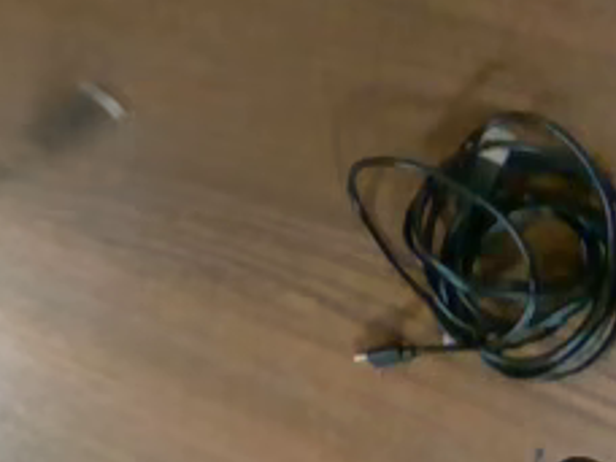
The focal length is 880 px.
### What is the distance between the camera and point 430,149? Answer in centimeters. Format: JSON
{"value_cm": 38.1}

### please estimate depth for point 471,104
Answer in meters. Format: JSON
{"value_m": 0.375}

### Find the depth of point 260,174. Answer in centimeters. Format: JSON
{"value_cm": 39.6}

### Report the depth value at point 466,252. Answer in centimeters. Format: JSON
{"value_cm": 36.7}

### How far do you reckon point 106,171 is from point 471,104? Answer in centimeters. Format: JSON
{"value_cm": 16.7}

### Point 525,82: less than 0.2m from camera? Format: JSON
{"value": false}

